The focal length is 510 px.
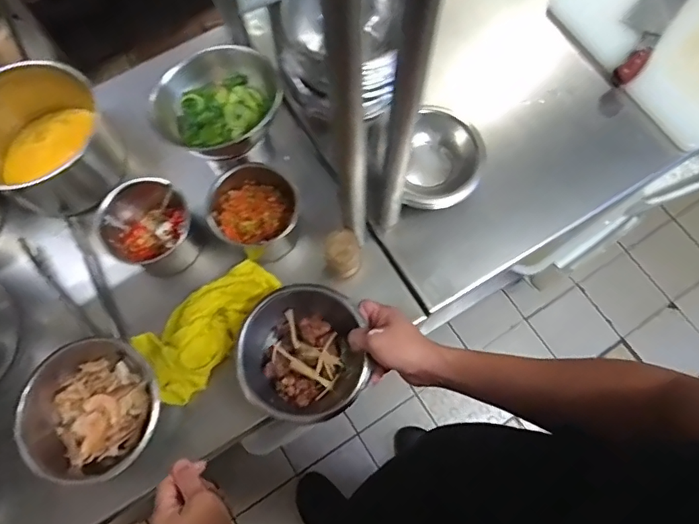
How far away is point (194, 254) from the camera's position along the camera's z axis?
726 mm

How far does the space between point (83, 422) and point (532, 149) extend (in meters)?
0.77

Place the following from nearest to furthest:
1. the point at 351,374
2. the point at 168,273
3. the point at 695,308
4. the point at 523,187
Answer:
the point at 351,374
the point at 168,273
the point at 523,187
the point at 695,308

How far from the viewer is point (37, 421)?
65.9 centimetres

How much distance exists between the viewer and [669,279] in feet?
4.98

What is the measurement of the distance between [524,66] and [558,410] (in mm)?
657

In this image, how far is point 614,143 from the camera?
2.566ft

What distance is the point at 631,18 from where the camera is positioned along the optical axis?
2.718ft

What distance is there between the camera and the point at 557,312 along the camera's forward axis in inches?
59.22

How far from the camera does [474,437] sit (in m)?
0.55

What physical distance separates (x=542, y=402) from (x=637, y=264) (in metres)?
1.24

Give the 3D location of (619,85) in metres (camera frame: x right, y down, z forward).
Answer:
(0.415, -0.272, 0.778)

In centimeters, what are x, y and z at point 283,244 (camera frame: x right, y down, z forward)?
(-9.5, -2.5, 72.3)

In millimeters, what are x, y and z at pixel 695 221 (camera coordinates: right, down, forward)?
(1077, -127, 1575)

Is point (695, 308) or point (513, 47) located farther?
point (695, 308)

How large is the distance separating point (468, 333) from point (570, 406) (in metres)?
0.99

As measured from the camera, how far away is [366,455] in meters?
1.41

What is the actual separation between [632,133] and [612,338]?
90.2 centimetres

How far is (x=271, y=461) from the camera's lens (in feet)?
4.62

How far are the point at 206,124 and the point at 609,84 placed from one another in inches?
24.60

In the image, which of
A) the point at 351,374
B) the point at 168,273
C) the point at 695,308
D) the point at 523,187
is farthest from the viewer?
the point at 695,308

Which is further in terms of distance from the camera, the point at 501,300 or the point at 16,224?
the point at 501,300

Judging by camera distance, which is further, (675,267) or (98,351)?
(675,267)
